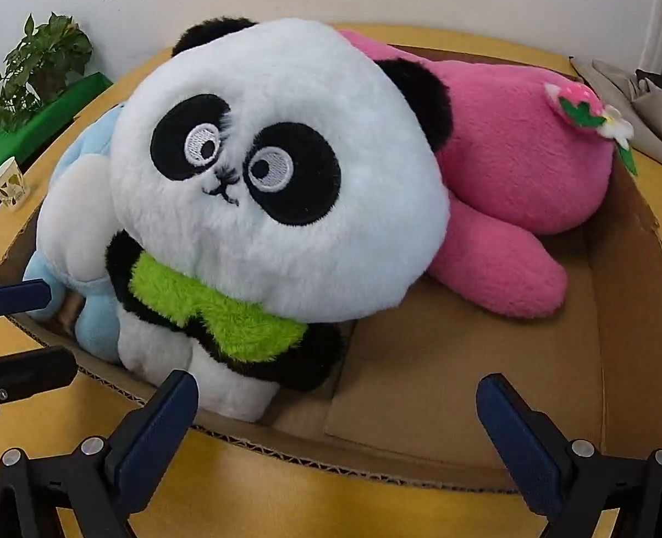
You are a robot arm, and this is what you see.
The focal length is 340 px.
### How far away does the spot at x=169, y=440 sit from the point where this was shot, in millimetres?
Approx. 82 mm.

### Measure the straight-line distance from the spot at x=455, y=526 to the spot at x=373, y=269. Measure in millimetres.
Approx. 143 mm.

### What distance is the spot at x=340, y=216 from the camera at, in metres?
Approx. 0.114 m.

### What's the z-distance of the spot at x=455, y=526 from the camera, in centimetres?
Approx. 13.0 cm.

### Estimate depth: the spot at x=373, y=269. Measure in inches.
Approx. 4.9 in.

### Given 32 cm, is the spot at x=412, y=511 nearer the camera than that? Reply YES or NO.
YES.

